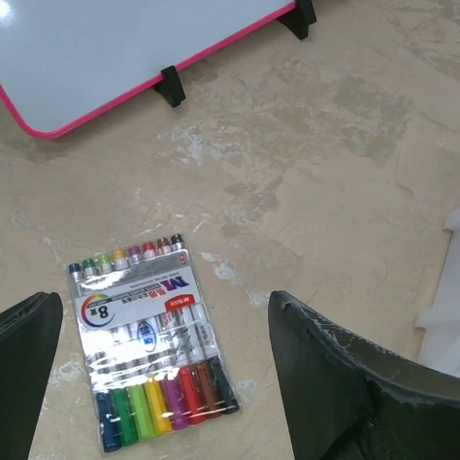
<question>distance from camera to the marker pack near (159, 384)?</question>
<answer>The depth is 30.0 cm.</answer>
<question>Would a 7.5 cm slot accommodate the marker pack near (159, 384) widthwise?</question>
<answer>No</answer>
